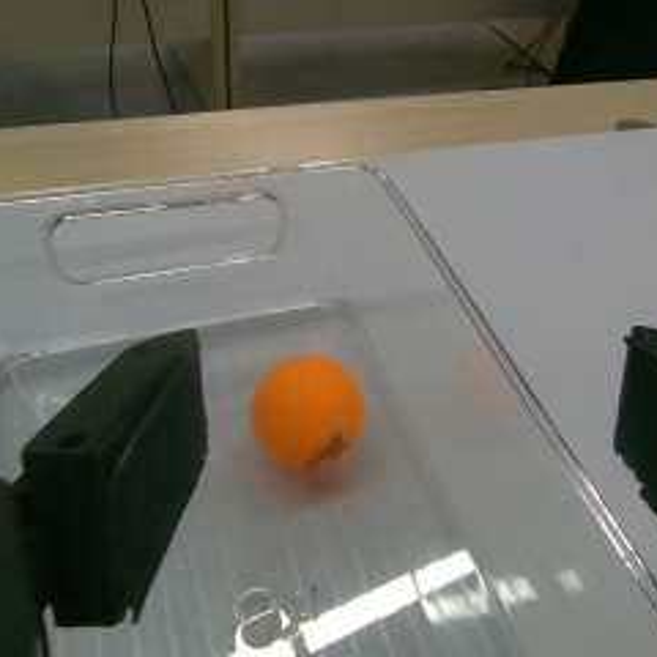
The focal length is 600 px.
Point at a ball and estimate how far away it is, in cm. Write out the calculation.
Position in the image: (305, 411)
Opposite edges: (250, 410), (362, 410)
Span in the image = 362 - 250 = 112 px
Physical span ≈ 4.0 cm
Distance = focal length × physical span / span in the image = 600 × 4.0 / 112 = 21.4 cm
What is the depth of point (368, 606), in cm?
19.8
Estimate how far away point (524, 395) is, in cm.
16.6
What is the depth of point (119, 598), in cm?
7.0
